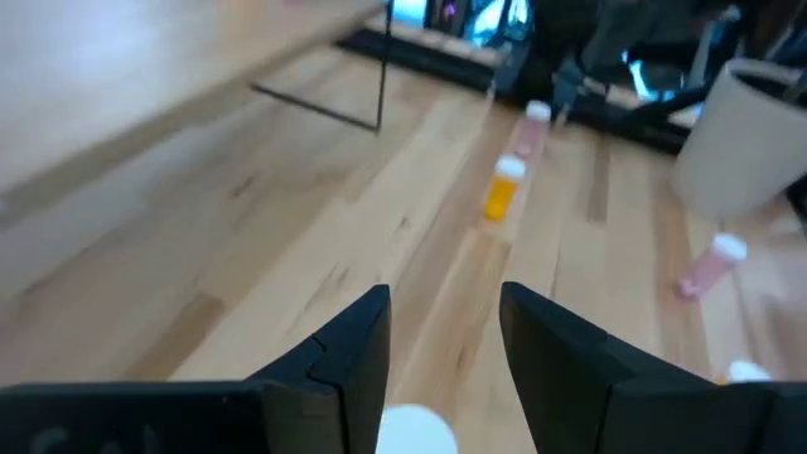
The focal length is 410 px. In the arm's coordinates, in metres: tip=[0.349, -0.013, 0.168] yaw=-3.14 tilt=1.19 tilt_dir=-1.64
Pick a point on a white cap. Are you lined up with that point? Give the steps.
White cap: at (416, 430)
Spot straight below the gripper: below the picture
Gap right in the picture ≈ 0.014 m
Gap up in the picture ≈ 0.011 m
Picture right, in the arm's axes = (cos(yaw), sin(yaw)) = (cos(-3.14), sin(-3.14)) = (-1.000, -0.002)
Picture up, in the arm's axes = (-sin(yaw), cos(yaw)) = (0.002, -1.000)
Move = gap right × picture right + gap up × picture up = 0.014 × (-1.000, -0.002) + 0.011 × (0.002, -1.000) = (-0.014, -0.011) m
New position = tip + move = (0.349, -0.013) + (-0.014, -0.011) = (0.335, -0.024) m
Distance to move = √((-0.014)² + (-0.011)²) = 0.018 m
Lined up (within 0.02 m)? 0.018 < 0.02, so yes
